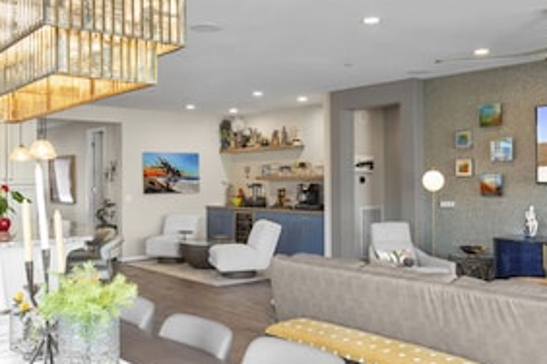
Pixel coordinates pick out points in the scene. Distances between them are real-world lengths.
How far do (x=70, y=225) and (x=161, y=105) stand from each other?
10.5ft

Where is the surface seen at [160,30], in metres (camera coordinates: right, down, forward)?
(-0.36, -0.48, 1.82)

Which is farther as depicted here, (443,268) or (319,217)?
(319,217)

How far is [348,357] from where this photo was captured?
3131 millimetres

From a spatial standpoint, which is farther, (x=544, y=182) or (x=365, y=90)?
(x=365, y=90)

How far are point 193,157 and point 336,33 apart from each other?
6072 mm

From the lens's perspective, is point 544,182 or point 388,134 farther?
point 388,134

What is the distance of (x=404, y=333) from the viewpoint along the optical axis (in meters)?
3.38

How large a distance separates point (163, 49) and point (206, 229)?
8.50m

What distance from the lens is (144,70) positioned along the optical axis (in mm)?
2115

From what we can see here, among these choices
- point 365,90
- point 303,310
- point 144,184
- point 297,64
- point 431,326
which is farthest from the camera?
point 144,184

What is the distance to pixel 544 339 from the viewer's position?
278cm

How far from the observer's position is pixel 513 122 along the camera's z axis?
6.75 m

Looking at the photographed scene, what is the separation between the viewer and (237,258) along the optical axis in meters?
7.79

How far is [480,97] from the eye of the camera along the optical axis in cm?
705

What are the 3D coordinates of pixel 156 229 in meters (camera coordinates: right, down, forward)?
(-2.12, 0.86, 10.28)

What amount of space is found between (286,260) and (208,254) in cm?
462

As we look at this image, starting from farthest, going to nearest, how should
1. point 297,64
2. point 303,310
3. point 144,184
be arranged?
point 144,184 > point 297,64 > point 303,310

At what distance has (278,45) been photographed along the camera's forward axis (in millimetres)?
5434

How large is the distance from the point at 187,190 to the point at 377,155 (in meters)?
3.70

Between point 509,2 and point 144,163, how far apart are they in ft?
23.4

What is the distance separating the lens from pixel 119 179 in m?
9.87

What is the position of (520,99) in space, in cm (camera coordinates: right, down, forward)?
(281, -94, 669)
